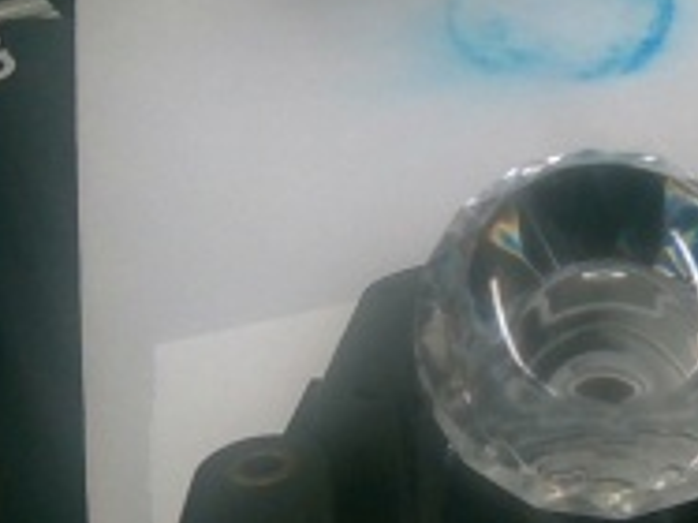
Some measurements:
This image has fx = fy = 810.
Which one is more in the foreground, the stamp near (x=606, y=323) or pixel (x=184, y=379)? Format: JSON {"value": "stamp near (x=606, y=323)"}
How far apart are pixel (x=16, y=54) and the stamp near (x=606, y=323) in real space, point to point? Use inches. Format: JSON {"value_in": 8.6}
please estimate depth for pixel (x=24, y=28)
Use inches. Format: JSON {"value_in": 10.5}
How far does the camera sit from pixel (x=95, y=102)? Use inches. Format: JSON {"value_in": 7.5}
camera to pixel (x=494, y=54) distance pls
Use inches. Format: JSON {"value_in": 6.7}
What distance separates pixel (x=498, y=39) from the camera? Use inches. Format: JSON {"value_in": 6.7}
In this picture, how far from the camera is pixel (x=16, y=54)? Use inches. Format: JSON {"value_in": 10.1}
